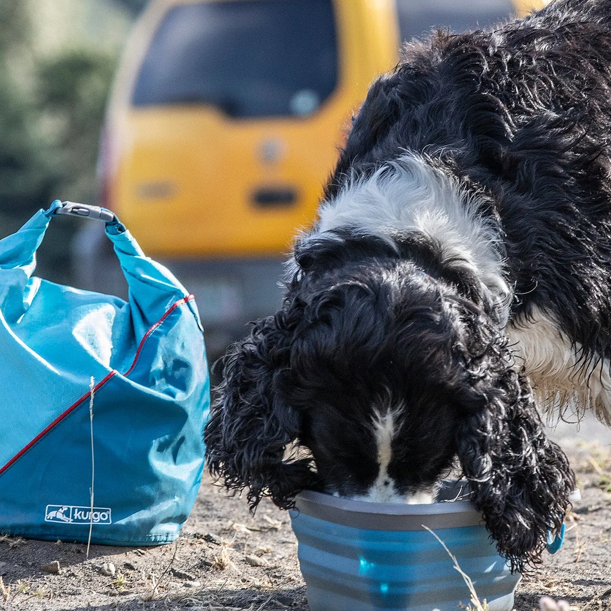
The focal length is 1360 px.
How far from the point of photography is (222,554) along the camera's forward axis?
3971mm

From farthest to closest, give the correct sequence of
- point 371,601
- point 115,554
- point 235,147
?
point 235,147 → point 115,554 → point 371,601

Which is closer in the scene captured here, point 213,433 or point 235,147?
point 213,433

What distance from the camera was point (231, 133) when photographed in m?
8.92

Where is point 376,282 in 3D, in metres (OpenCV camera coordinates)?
(0.16, -0.05, 3.16)

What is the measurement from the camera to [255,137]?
29.0 ft

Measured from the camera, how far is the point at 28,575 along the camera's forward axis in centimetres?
374

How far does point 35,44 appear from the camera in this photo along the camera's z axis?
5204cm

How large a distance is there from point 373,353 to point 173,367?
3.11ft

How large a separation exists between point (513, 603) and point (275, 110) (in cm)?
580

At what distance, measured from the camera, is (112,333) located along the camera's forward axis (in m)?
3.88

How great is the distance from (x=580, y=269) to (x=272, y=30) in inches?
234

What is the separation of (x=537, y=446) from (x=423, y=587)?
439mm

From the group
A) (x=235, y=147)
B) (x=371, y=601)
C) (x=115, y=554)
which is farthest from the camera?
(x=235, y=147)

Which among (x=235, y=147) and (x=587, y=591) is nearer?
(x=587, y=591)

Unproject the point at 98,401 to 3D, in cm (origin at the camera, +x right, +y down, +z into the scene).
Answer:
(-55, 25, 366)

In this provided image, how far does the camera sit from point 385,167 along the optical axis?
3.46 m

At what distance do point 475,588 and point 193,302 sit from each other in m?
1.18

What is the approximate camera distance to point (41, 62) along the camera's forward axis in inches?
1533

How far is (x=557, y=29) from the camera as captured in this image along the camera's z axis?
378 cm

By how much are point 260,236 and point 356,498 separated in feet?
18.7

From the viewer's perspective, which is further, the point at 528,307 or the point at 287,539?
the point at 287,539

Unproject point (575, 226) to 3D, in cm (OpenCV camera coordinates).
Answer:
(68, -20, 339)
